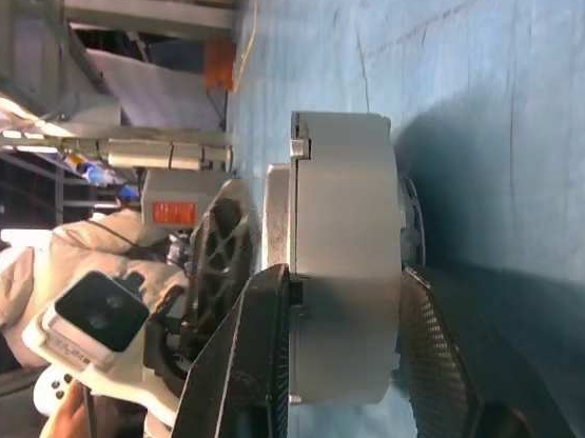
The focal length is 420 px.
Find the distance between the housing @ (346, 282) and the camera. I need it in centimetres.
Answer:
9.2 centimetres.
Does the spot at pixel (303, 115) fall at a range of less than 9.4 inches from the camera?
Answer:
Yep.
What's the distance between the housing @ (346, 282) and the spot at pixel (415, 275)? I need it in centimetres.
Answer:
1.5 centimetres.
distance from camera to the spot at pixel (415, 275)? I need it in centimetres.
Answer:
8.5 centimetres.
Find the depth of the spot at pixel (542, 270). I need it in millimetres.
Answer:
85 millimetres.
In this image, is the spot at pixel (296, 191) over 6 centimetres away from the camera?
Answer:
Yep.
